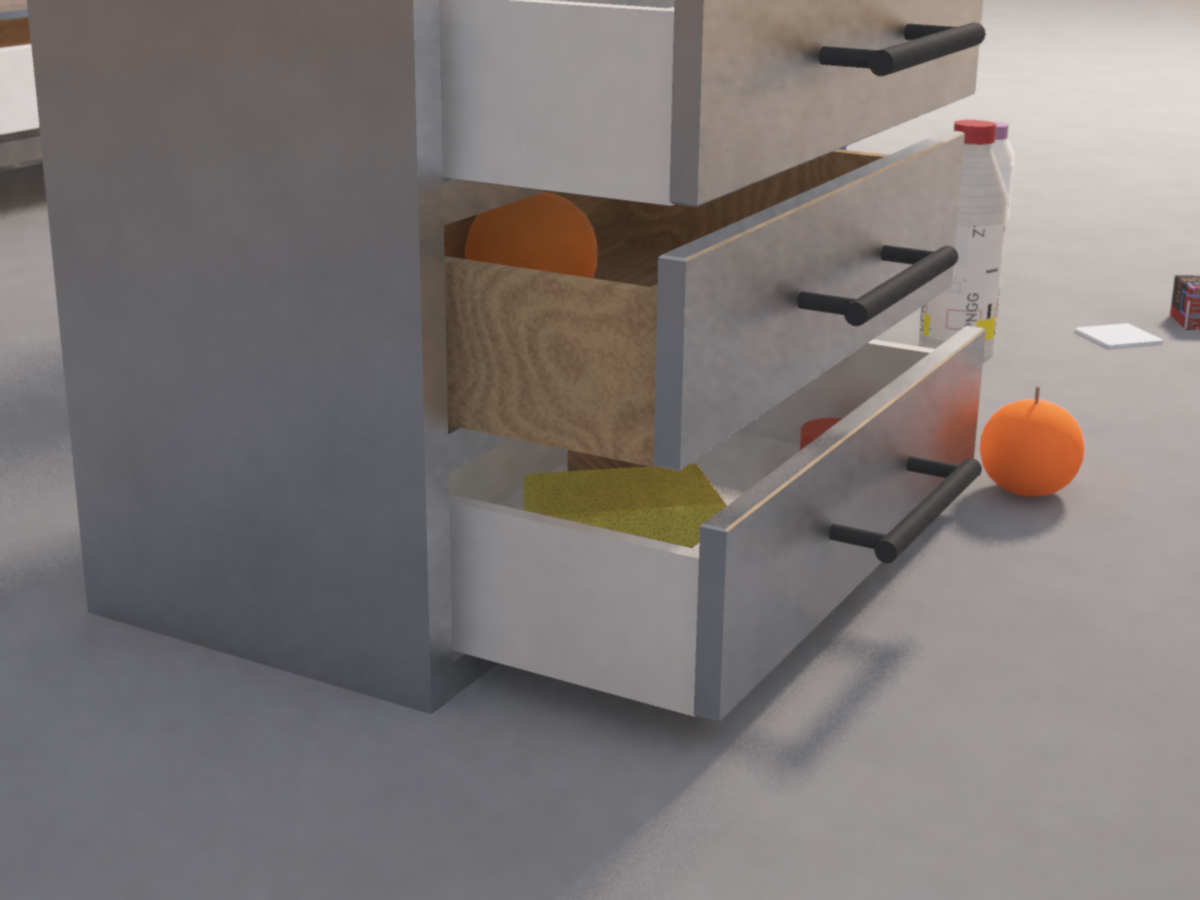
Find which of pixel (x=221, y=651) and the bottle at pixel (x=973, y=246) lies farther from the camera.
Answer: The bottle at pixel (x=973, y=246)
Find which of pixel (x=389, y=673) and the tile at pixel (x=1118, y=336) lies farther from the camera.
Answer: The tile at pixel (x=1118, y=336)
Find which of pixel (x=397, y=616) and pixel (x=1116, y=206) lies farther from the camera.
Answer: Pixel (x=1116, y=206)
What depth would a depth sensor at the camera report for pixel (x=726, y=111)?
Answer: 661 millimeters
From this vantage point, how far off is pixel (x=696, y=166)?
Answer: 649 millimeters
